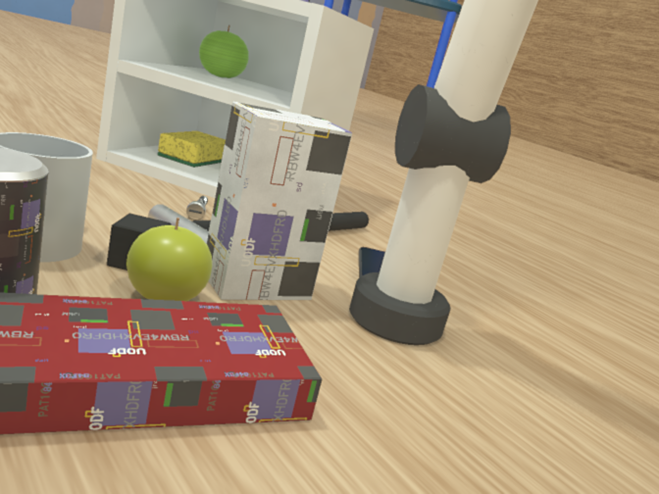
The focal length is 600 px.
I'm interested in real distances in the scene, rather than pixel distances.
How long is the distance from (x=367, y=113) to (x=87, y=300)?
8.218 ft

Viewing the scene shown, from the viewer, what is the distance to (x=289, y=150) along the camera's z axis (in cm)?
51.6

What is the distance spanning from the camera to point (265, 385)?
1.231 feet

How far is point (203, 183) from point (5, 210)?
46.1cm

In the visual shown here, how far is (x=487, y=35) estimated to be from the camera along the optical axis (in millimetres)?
460

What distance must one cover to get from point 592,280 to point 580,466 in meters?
0.550

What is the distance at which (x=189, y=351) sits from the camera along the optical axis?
0.384 m

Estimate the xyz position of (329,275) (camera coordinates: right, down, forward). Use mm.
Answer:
(1, 32, 664)

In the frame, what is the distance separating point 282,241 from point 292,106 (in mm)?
294

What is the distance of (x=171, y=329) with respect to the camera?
404mm

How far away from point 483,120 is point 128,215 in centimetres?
33.8

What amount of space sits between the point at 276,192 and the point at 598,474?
33.5 cm

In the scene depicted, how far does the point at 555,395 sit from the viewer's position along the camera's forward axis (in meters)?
0.516

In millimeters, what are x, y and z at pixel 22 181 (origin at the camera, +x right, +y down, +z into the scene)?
(-200, -43, 396)

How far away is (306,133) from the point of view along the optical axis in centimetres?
51.7

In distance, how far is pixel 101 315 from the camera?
0.402m

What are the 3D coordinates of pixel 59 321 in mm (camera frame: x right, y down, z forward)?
(-170, 47, 383)

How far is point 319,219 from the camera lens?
1.824 feet
